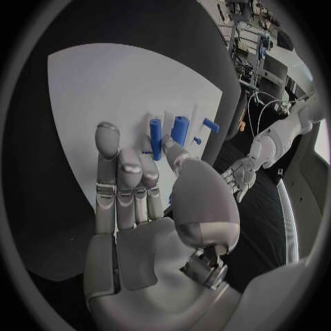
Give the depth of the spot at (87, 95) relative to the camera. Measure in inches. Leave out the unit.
2.5

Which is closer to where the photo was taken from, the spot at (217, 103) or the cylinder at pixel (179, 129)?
cylinder at pixel (179, 129)

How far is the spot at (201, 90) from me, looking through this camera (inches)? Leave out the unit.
6.5

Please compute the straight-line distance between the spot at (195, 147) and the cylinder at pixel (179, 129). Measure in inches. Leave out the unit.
6.3

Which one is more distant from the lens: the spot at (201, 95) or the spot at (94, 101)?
spot at (201, 95)

